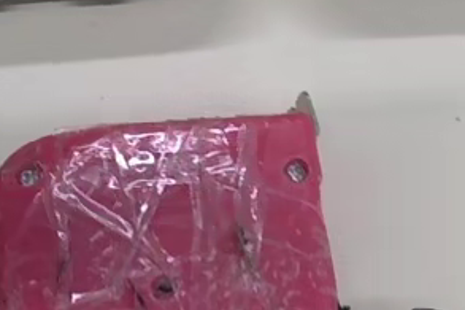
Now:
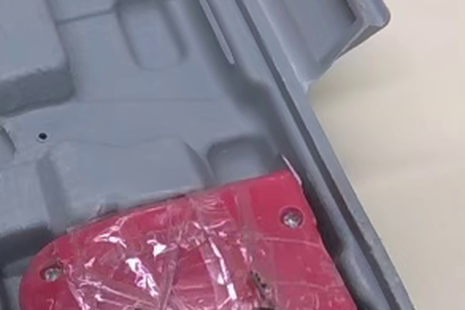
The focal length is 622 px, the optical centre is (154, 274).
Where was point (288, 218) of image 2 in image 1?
moved
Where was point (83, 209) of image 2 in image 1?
moved
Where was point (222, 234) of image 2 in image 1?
moved
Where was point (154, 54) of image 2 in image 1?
out of view
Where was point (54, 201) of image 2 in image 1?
out of view
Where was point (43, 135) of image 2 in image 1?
out of view
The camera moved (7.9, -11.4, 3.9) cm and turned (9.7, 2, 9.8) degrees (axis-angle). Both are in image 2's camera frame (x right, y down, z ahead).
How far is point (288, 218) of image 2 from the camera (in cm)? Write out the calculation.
In image 1: it moved, so can't triangulate
Depth ≈ 11.7 cm
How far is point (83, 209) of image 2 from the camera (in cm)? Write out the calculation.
In image 1: it moved, so can't triangulate
Depth ≈ 11.8 cm
